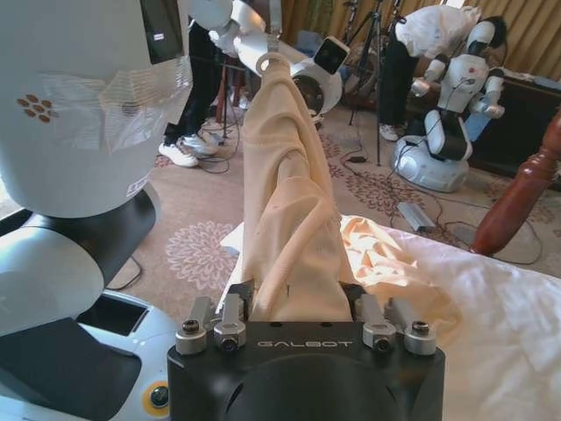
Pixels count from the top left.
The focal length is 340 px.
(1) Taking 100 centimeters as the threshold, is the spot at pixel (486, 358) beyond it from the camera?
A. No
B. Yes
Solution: A.
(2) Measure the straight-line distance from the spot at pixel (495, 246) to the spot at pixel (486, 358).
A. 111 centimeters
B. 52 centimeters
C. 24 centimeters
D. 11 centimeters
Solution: B.
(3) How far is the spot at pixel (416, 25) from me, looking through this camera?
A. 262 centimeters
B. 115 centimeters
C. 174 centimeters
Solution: A.
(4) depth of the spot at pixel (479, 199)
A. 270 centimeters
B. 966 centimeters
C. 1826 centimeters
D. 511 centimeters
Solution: A.
